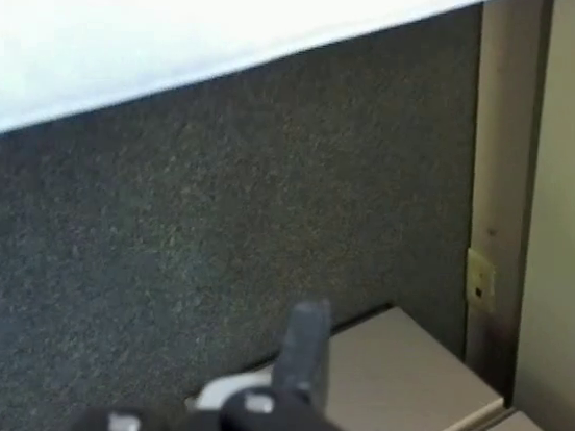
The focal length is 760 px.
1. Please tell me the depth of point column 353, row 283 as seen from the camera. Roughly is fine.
approximately 1.5 metres
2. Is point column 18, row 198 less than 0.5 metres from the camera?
no
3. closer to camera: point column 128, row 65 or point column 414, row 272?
point column 128, row 65
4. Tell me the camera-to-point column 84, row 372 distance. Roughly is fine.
approximately 1.2 metres
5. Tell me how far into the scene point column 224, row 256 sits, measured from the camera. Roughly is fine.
approximately 1.3 metres
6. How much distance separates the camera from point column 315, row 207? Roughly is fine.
approximately 1.3 metres
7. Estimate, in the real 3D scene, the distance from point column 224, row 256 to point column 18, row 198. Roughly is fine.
approximately 0.3 metres
